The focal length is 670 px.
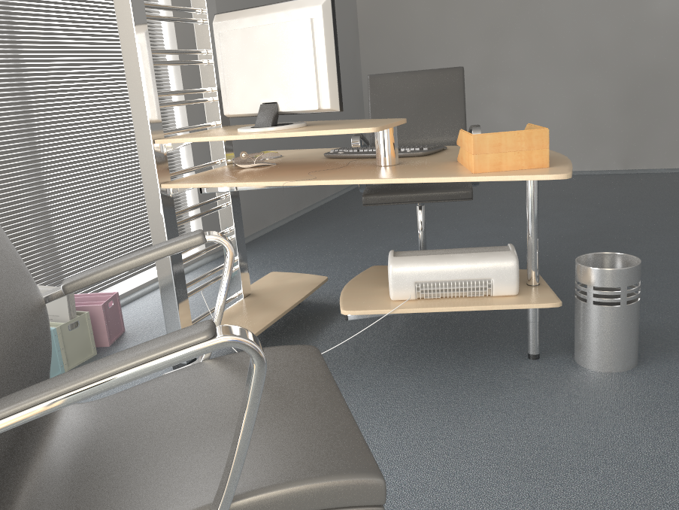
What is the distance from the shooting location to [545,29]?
5.97 m

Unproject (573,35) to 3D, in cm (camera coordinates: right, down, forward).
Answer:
(206, -193, 590)

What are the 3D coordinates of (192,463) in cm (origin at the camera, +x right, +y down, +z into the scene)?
(-21, 29, 94)

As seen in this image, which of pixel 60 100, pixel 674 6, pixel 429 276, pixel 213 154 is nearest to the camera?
pixel 429 276

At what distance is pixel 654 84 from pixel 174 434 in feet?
19.2

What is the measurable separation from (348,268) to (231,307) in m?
1.06

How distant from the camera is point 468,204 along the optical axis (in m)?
5.27

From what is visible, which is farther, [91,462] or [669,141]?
[669,141]

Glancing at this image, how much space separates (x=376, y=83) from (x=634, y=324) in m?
1.79

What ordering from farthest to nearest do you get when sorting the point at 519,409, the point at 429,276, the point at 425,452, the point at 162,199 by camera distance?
1. the point at 162,199
2. the point at 429,276
3. the point at 519,409
4. the point at 425,452

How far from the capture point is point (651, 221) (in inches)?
167

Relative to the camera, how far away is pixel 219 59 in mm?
2439

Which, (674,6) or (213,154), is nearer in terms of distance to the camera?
(213,154)

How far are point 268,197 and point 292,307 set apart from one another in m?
2.25

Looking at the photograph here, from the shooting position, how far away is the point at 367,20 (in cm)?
653

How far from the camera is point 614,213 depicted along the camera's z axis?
455 centimetres

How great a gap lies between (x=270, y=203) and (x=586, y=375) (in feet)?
10.3

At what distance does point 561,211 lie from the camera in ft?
15.5

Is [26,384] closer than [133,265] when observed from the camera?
Yes

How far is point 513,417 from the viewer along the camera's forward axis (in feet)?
6.69

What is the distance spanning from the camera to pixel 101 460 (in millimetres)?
1027

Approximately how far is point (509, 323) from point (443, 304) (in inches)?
25.6

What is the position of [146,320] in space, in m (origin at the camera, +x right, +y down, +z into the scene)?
(-0.93, 0.31, 3.20)
